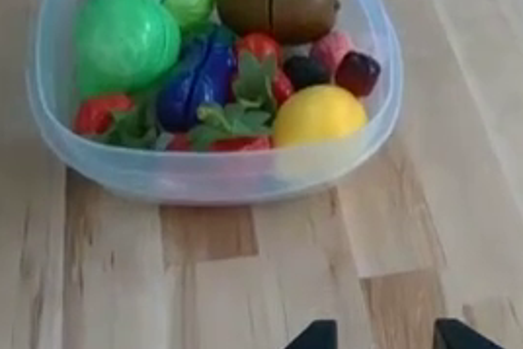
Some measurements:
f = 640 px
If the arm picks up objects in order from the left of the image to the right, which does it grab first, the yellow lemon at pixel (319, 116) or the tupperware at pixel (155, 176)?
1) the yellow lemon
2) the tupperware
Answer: 2
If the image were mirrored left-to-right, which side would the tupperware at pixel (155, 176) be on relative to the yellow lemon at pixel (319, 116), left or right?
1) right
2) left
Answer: 1
